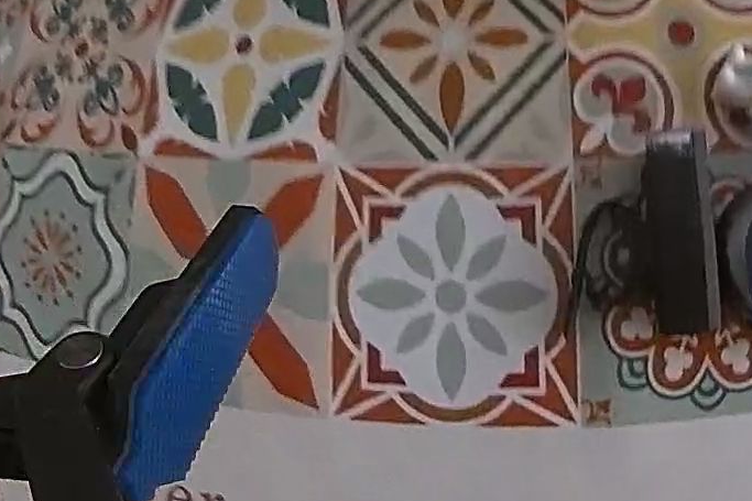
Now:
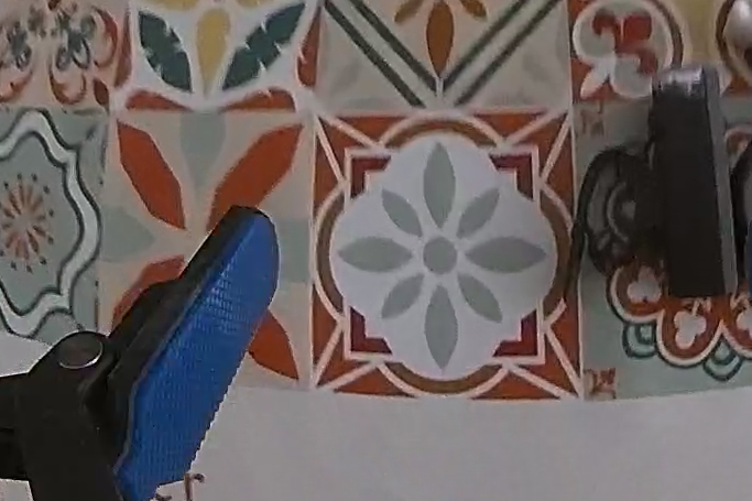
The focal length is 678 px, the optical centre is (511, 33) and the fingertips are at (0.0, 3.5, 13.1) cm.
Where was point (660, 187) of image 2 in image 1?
[651, 236]
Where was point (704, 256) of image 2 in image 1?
[691, 295]
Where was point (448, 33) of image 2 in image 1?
[459, 93]
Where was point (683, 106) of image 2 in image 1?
[673, 163]
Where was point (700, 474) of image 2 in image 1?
[688, 494]
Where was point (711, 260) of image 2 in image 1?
[698, 300]
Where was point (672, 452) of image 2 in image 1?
[662, 474]
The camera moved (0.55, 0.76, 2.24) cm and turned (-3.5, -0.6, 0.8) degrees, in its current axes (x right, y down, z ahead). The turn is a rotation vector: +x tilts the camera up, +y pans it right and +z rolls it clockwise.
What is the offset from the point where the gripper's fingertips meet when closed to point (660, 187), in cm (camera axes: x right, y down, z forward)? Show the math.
Match in image 1: (651, 236)
Lens distortion: small
Without the rotation = (651, 236) rotated by (3.5, 0.6, -0.8) degrees = (659, 190)
Disparity in y = 190 - 187 = 3 px, too small to triangulate
Estimated depth ≈ 19.3 cm
Right of the camera ≈ 4.4 cm
Down from the camera ≈ 4.6 cm
From the fingertips = (right, down, depth) - fingertips = (4.4, 4.6, 19.3) - (0.0, 3.5, 13.1) = (4.4, 1.1, 6.2) cm
Would closing now pinch that exact spot? no
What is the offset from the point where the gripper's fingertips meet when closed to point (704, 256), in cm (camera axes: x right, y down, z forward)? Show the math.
Match in image 1: (691, 295)
Lens distortion: too large to triangulate
Estimated depth ≈ 18.3 cm
Right of the camera ≈ 5.6 cm
Down from the camera ≈ 6.4 cm
From the fingertips = (right, down, depth) - fingertips = (5.6, 6.4, 18.3) - (0.0, 3.5, 13.1) = (5.6, 2.9, 5.2) cm
Would closing now pinch that exact spot? no
